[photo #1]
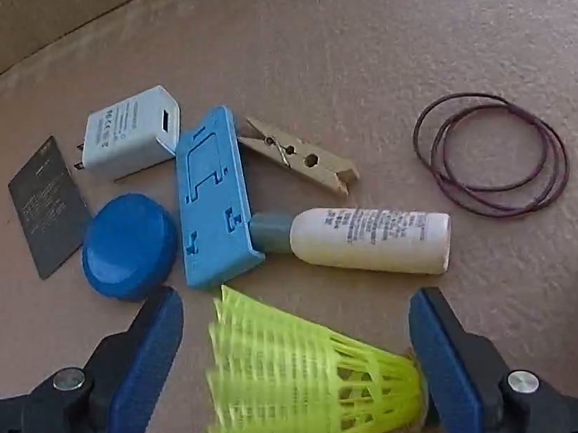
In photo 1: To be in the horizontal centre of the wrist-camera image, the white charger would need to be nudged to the right.
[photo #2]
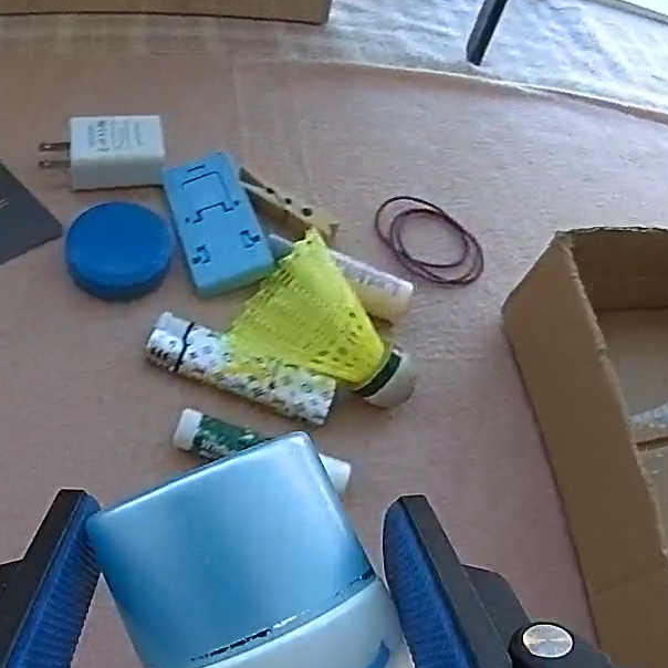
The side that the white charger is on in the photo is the left.
